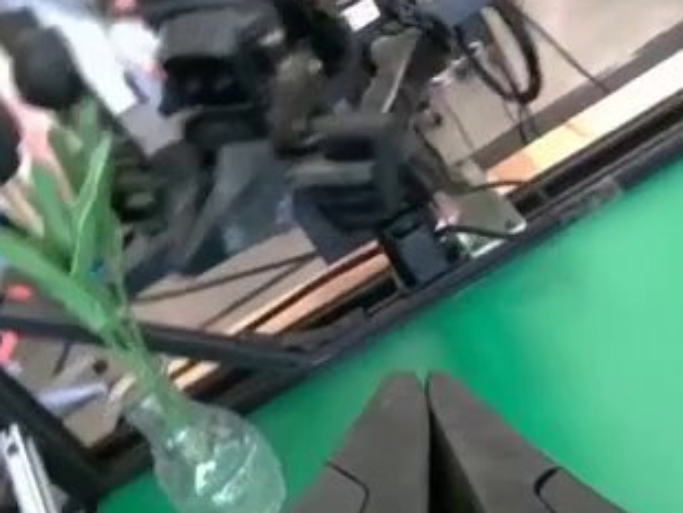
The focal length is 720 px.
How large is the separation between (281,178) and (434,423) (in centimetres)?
32.5

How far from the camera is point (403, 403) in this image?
91 millimetres

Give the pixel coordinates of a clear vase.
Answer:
(206, 469)

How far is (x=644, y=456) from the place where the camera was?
0.365 metres

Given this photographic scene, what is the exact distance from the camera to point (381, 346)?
1.903 ft

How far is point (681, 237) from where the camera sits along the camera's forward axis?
48.4 centimetres

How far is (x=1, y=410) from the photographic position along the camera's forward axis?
58.5 cm

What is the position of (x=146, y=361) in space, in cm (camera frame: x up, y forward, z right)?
(-6.6, 44.6, -12.2)

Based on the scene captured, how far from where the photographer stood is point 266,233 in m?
0.408

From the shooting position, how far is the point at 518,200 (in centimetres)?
61.5

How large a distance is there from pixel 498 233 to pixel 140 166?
0.288 m

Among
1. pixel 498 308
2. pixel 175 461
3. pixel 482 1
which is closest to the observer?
pixel 175 461

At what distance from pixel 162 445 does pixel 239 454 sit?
0.166 feet

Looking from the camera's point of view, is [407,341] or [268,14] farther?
[407,341]

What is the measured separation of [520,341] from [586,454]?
0.389ft

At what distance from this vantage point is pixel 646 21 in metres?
3.052

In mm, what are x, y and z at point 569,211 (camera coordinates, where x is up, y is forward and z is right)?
(36, 568, 182)

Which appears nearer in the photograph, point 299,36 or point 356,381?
point 299,36
